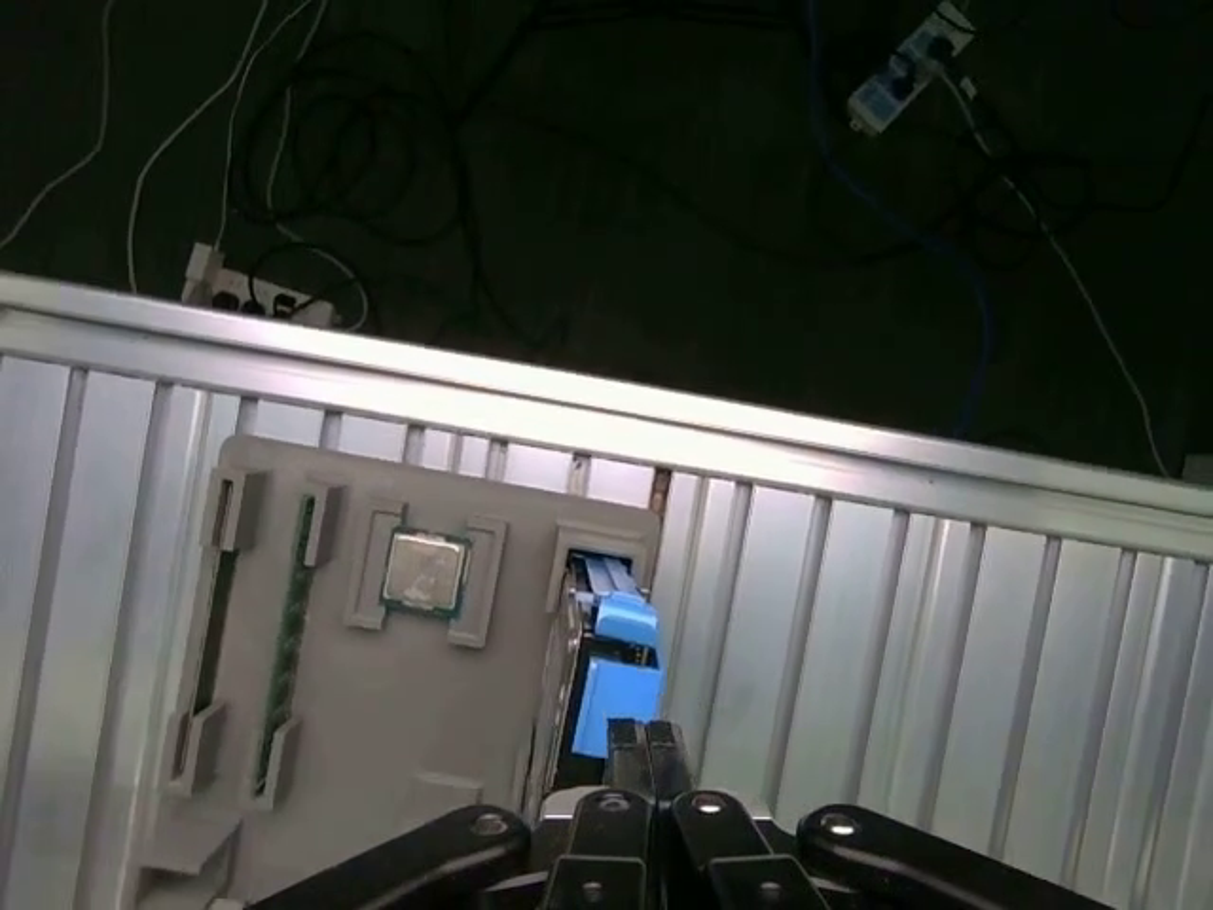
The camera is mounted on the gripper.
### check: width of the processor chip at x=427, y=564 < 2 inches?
Yep

